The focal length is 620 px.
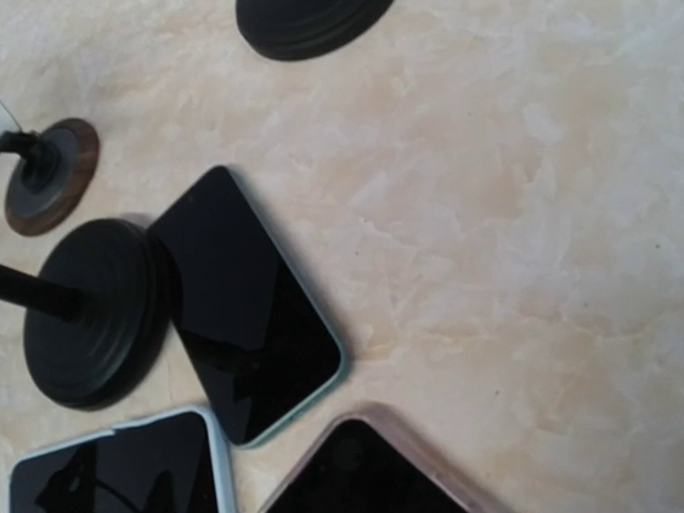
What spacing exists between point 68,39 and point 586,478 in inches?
19.81

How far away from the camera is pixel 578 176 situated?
261 millimetres

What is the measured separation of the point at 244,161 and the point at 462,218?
0.13 meters

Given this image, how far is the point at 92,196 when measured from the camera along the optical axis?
39.3cm

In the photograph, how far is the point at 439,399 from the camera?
0.25 metres

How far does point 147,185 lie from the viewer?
37.3cm

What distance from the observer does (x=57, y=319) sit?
1.093ft

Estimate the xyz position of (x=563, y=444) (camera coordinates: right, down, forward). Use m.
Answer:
(0.085, 0.072, 0.225)

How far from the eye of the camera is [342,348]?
0.880ft

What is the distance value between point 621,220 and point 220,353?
7.57 inches

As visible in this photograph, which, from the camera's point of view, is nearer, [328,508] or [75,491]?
[328,508]

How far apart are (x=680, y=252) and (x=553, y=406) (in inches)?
3.18

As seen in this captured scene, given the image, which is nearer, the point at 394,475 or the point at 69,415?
the point at 394,475

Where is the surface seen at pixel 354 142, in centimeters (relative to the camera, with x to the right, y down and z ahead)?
(0.6, -5.9, 31.9)

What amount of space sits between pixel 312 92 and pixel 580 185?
0.523 ft

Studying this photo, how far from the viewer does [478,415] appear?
24.3cm

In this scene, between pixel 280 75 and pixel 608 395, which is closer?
pixel 608 395

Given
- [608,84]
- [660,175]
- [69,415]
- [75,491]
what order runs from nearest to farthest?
[660,175] < [608,84] < [75,491] < [69,415]

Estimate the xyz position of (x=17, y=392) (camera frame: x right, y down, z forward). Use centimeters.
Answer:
(-20.4, 8.6, 35.9)

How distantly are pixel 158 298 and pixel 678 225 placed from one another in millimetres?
249

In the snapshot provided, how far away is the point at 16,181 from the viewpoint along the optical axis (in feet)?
1.39

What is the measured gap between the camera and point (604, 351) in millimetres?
231

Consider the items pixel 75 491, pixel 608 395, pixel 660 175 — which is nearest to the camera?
pixel 608 395
